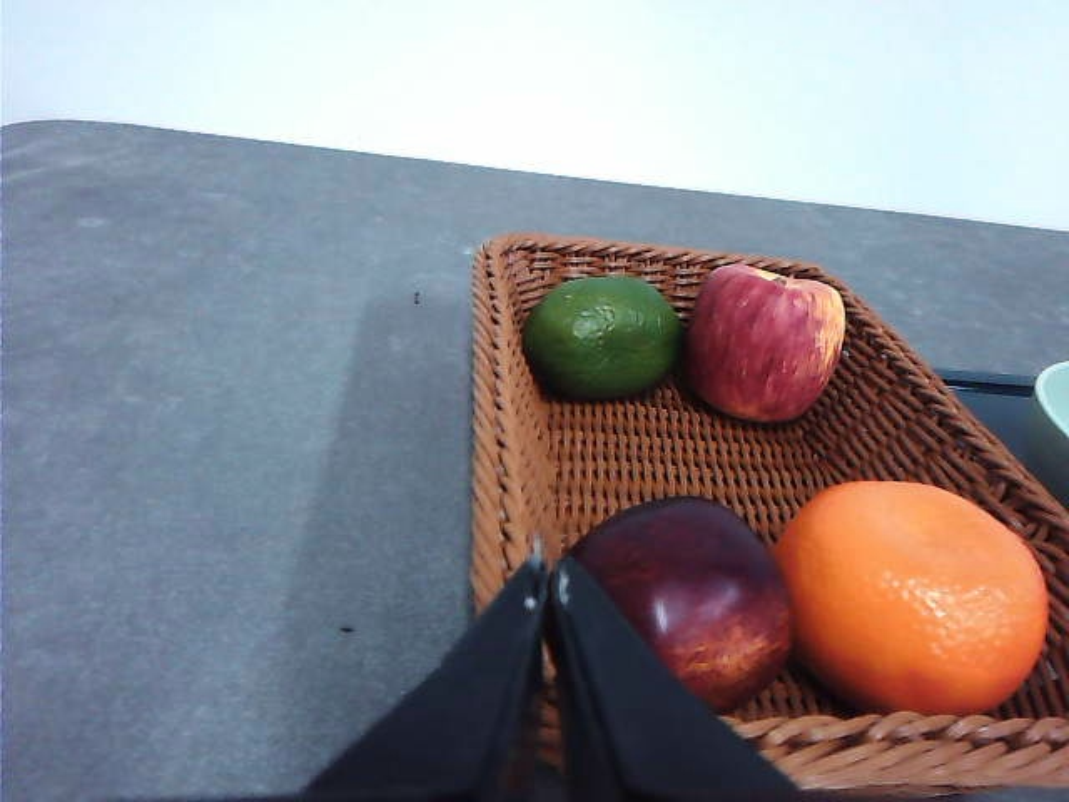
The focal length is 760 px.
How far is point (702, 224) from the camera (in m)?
0.659
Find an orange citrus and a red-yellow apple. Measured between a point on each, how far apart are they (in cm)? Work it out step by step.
Orange citrus: pixel (919, 597), depth ≈ 20.9 cm
Red-yellow apple: pixel (765, 333), depth ≈ 33.3 cm
Difference in the image plane ≈ 8.4 cm
Depth difference = 33.3 - 20.9 = 12.4 cm
Distance = √(difference in the image plane² + depth difference²) = √(8.4² + 12.4²) = 15.0 cm
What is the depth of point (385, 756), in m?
0.074
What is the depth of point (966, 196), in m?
0.764
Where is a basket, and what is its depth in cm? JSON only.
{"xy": [558, 463], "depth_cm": 32.6}
